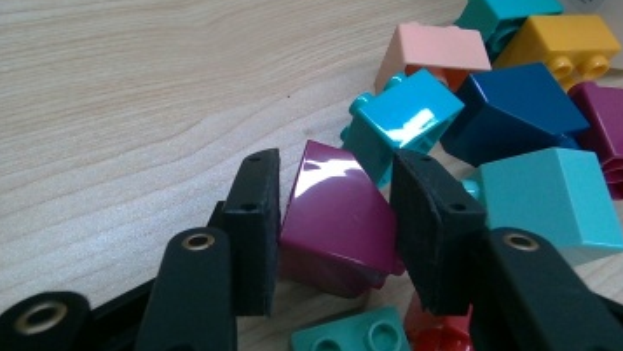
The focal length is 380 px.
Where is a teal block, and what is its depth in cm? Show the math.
Location: (358, 341)
Endpoints: (292, 337), (405, 337)
Apparent size = 405 - 292 = 113 px
Actual size ≈ 3.0 cm
Depth = focal length × actual size / apparent size = 380 × 3.0 / 113 = 10.1 cm
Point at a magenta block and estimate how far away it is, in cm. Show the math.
Location: (337, 236)
Endpoints: (286, 207), (396, 238)
Apparent size = √((396 - 286)² + (238 - 207)²) = 114 px
Actual size ≈ 2.7 cm
Depth = focal length × actual size / apparent size = 380 × 2.7 / 114 = 9.0 cm
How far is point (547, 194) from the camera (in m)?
0.112
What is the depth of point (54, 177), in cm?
12.8
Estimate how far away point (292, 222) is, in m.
0.086
